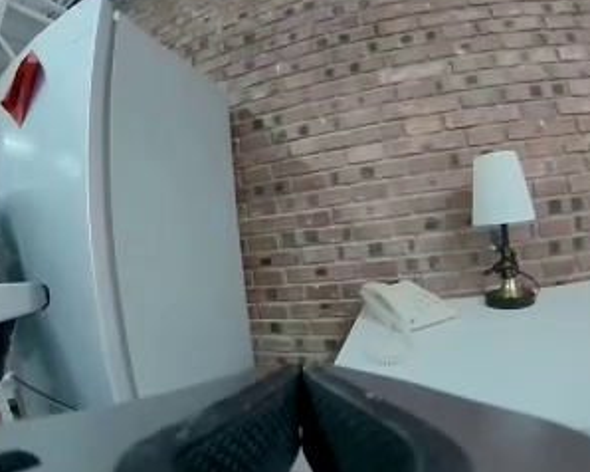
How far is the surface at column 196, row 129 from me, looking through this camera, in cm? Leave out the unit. 75.7
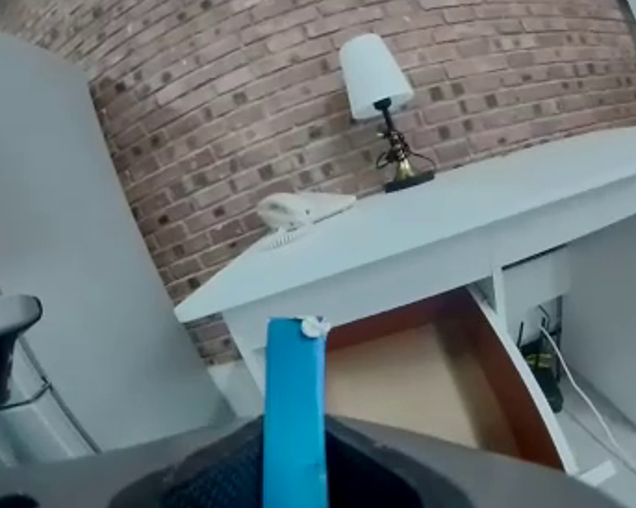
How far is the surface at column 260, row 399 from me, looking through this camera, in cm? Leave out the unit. 90.4
